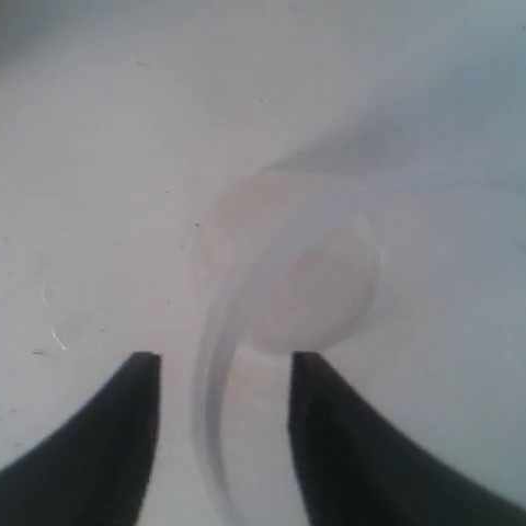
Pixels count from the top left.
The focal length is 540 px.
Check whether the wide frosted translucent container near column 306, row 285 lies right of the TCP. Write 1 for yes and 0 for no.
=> 1
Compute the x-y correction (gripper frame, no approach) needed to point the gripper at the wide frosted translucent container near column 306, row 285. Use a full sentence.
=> It's 1.5 inches right and 1.3 inches down in the gripper's frame.
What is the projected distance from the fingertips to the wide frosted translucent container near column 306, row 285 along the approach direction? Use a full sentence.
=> To be level with the wide frosted translucent container near column 306, row 285, the gripper must still advance 4.8 inches.
